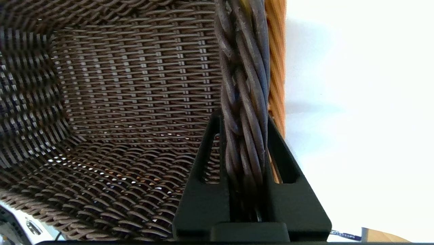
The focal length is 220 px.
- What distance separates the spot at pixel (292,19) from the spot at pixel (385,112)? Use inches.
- 6.2 inches
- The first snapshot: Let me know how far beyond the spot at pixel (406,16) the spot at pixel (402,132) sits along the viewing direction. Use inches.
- 1.4 inches
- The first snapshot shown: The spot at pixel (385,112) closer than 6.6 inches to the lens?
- no
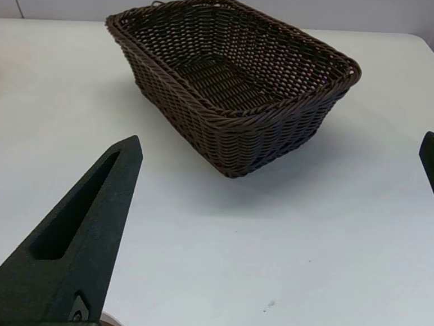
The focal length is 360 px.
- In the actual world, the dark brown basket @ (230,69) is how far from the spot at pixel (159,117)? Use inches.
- 5.3 inches
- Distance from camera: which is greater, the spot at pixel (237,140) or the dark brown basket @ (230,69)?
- the dark brown basket @ (230,69)
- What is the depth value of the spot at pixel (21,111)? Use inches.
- 20.3 inches
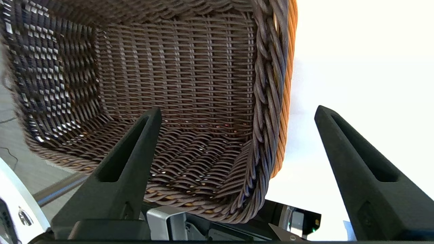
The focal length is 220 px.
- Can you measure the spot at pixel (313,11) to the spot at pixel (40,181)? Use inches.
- 103.2 inches
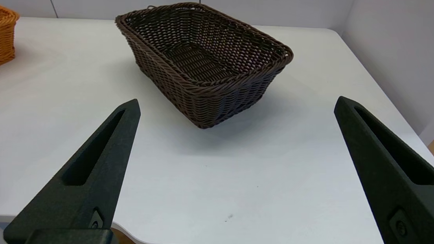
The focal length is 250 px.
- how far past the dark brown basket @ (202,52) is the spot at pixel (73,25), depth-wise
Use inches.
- 5.7 inches
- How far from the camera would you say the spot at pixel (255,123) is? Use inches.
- 16.2 inches
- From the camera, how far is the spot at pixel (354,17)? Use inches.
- 25.5 inches
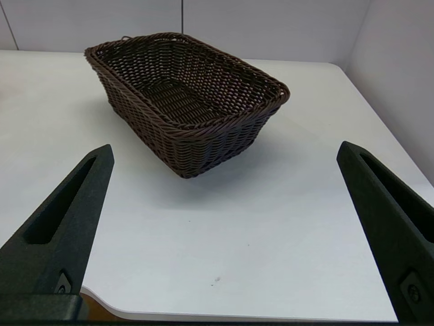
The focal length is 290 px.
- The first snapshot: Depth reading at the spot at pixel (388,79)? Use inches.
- 9.8 inches
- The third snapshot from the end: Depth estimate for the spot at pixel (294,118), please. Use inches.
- 13.5 inches
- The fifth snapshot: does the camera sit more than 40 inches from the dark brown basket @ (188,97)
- no
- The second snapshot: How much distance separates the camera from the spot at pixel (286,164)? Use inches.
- 16.3 inches
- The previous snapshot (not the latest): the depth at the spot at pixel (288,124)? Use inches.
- 16.2 inches
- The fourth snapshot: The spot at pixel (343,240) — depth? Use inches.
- 10.9 inches
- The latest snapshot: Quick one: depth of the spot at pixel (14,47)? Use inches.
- 27.0 inches
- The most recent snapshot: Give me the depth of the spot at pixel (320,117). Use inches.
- 21.1 inches
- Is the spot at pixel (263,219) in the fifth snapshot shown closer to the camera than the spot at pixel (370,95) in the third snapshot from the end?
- no
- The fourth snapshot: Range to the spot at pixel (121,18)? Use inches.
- 18.0 inches
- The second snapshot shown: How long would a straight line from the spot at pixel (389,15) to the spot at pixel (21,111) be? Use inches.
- 25.3 inches
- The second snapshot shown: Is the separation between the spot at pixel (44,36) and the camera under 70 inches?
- yes
